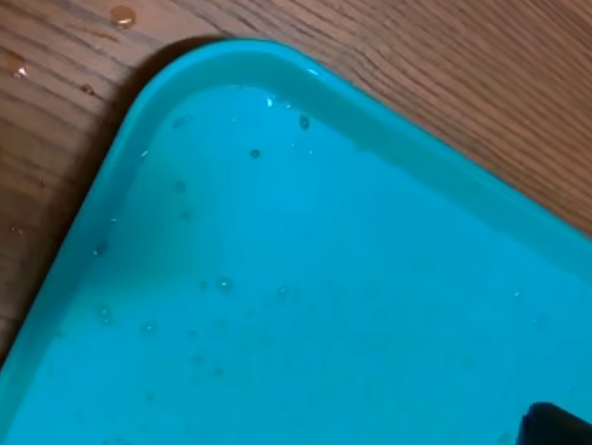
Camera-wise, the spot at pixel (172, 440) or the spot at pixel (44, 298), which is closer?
the spot at pixel (44, 298)
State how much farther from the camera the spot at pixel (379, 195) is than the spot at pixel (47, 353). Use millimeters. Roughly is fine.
roughly 45 mm
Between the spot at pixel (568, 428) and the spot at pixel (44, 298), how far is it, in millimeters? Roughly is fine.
roughly 166 mm
